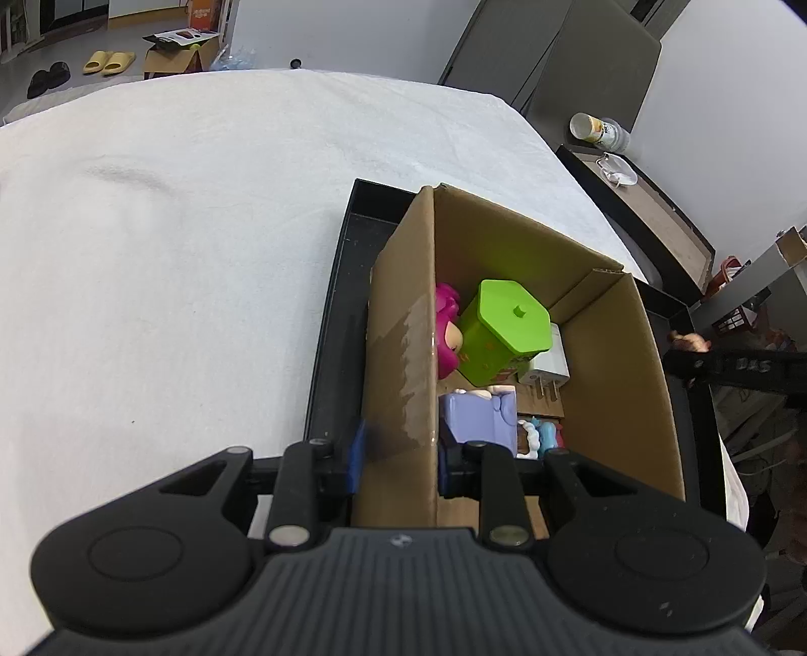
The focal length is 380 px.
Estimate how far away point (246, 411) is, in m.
0.190
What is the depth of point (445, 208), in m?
0.188
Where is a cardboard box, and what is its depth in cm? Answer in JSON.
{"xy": [616, 364], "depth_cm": 21.3}
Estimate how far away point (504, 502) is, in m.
0.070
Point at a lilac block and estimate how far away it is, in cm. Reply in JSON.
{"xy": [479, 417], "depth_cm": 17.8}
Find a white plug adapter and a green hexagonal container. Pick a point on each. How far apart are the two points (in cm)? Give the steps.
White plug adapter: at (548, 366), depth ≈ 24.0 cm
Green hexagonal container: at (505, 328), depth ≈ 20.4 cm
Difference across the image ≈ 4.8 cm
Depth difference = 24.0 − 20.4 = 3.6 cm
Straight-line distance = √(difference across the image² + depth difference²) = √(4.8² + 3.6²) = 6.0 cm
